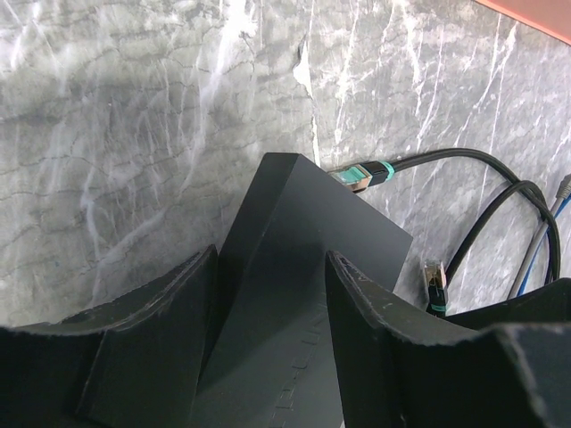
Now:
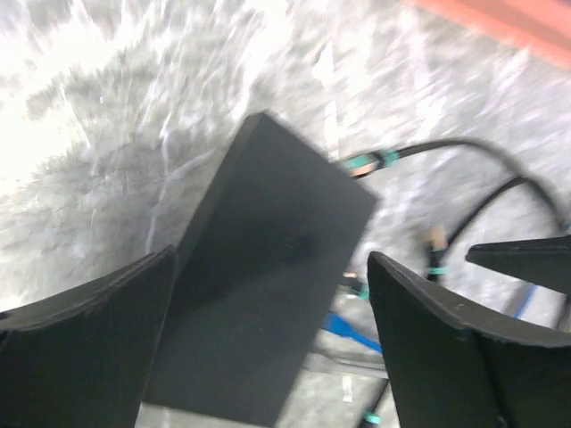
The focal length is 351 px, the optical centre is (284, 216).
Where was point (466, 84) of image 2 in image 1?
[457, 77]
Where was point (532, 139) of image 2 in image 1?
[518, 128]
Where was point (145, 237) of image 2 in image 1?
hidden
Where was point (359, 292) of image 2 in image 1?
hidden
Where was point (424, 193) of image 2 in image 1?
[418, 208]
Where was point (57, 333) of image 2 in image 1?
on the gripper
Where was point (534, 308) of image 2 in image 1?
hidden
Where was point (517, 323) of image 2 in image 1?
on the gripper
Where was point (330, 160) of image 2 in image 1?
moved
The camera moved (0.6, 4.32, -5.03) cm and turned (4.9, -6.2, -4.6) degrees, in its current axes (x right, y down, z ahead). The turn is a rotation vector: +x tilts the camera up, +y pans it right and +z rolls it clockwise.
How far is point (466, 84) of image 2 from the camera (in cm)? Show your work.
In image 1: (457, 77)
Lens distortion: small
With the camera's turn undone = (457, 77) rotated by (-4.9, 6.2, 4.6) degrees = (511, 119)
Disparity in x = 511 − 466 = 45 px
Pixels from centre = 511 − 284 = 227 px
Depth = (focal length × move right − pixels from centre × move ahead) ÷ disparity = (351 × 0.6 − 227 × (-5.03)) ÷ 45 = (210.6 − (-1141.81)) ÷ 45 = 1352.41 ÷ 45 = 30.1 cm
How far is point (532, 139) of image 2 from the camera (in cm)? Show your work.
In image 1: (518, 128)
Lens distortion: small
With the camera's turn undone = (518, 128) rotated by (-4.9, 6.2, 4.6) degrees = (579, 175)
Disparity in x = 579 − 532 = 47 px
Pixels from centre = 579 − 284 = 295 px
Depth = (focal length × move right − pixels from centre × move ahead) ÷ disparity = (351 × 0.6 − 295 × (-5.03)) ÷ 47 = (210.6 − (-1483.85)) ÷ 47 = 1694.45 ÷ 47 = 36.1 cm
